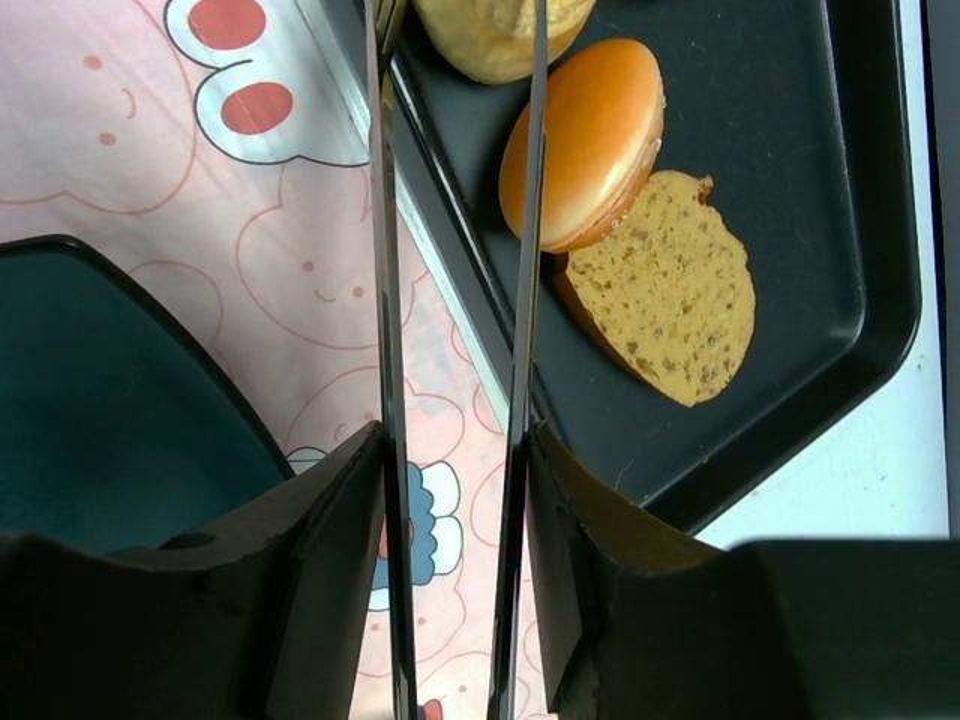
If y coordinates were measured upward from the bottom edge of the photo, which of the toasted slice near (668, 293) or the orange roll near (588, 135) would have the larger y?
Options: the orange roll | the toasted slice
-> the orange roll
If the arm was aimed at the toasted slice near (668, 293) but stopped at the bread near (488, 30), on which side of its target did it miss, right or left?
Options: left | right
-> left
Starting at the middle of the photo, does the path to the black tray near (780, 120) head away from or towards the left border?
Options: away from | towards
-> away from
